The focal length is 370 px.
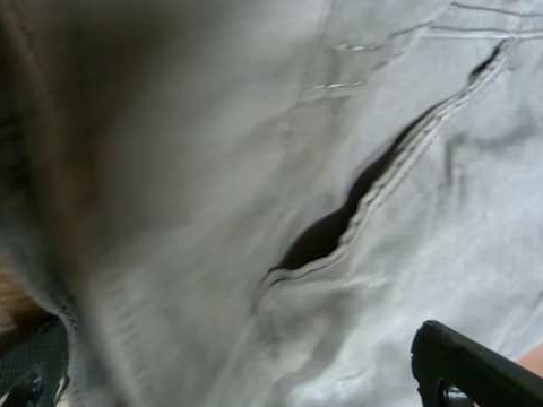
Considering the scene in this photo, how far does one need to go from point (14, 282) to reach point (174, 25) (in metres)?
0.072

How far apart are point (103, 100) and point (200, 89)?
24 mm

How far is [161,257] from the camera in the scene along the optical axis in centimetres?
9.8

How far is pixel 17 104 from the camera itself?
74 mm

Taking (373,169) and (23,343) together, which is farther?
(373,169)

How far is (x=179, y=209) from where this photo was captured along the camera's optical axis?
3.83 inches

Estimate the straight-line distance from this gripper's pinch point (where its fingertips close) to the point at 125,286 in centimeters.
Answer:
3.3

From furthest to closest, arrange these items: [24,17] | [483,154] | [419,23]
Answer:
[483,154], [419,23], [24,17]

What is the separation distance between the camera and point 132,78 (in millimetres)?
83

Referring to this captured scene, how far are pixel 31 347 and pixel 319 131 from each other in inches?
3.91

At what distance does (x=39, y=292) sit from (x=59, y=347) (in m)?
0.015

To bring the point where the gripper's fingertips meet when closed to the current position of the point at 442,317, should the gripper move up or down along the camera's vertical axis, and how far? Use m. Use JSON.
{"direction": "down", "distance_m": 0.029}

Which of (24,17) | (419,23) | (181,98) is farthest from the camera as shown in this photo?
(419,23)

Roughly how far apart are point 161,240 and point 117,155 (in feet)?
0.083

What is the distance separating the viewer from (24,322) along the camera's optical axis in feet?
0.285

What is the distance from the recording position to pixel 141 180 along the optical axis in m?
0.090

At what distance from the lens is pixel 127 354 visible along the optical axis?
0.100 metres

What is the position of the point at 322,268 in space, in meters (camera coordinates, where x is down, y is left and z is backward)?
(0.025, -0.019, -0.141)

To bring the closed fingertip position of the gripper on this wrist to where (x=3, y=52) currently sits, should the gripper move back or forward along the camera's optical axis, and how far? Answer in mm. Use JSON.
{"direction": "back", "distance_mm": 25}

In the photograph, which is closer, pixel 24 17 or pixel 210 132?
pixel 24 17

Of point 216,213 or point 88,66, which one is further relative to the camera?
point 216,213

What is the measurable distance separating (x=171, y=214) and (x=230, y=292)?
0.036 meters

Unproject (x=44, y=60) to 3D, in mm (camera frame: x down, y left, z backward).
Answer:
(-30, 48, -74)

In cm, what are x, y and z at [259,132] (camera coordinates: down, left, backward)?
(-2.1, 0.4, -10.7)

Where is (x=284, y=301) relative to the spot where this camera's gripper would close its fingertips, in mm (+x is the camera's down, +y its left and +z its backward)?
(2, -13, -39)

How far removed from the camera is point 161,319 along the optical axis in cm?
10.4

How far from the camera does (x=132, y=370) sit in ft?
0.337
